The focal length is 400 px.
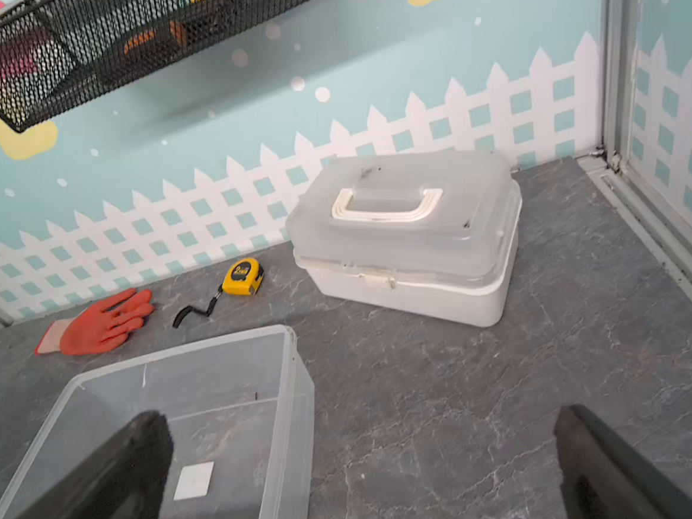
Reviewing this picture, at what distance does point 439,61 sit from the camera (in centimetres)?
54.0

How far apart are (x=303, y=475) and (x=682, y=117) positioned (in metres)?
0.56

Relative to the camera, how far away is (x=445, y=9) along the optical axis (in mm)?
496

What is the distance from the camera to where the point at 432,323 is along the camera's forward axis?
0.49 metres

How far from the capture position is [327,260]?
50.6 centimetres

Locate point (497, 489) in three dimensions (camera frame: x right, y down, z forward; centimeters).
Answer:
(13.1, 18.1, 35.8)

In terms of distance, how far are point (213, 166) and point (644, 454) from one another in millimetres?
633

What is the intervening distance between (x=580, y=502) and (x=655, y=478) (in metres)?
0.02

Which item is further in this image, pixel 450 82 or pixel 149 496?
pixel 450 82

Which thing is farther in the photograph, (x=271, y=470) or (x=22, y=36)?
(x=22, y=36)

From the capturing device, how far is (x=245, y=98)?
22.75 inches

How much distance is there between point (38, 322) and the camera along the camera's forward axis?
0.81 m

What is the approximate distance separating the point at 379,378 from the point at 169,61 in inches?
15.02

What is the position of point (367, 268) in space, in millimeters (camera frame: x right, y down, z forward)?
(26, 7, 474)

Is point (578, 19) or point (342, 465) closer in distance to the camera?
point (342, 465)

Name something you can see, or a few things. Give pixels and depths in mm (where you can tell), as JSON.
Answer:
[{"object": "glove", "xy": [105, 321], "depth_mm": 704}, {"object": "black mesh basket", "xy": [143, 6]}, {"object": "storage box", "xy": [291, 362], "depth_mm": 412}, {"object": "white case", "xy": [408, 239], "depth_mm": 415}, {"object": "tape measure", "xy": [244, 277], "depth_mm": 634}]

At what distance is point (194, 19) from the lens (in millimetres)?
365

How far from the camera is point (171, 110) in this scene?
591mm
